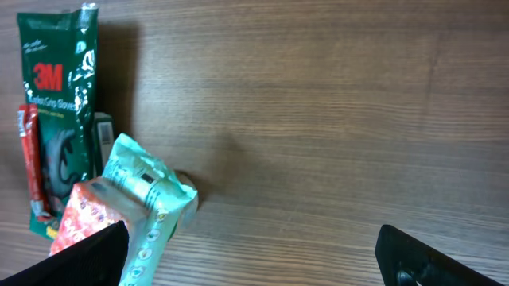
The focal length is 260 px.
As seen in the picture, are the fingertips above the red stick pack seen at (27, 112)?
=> No
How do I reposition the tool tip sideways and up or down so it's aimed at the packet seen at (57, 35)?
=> Left by 0.221 m, up by 0.062 m
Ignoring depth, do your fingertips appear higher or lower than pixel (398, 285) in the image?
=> Higher
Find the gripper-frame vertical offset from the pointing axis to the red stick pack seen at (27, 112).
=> Down by 0.026 m
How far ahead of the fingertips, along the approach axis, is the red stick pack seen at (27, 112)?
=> 0.228 m
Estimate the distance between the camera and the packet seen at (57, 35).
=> 0.288 m
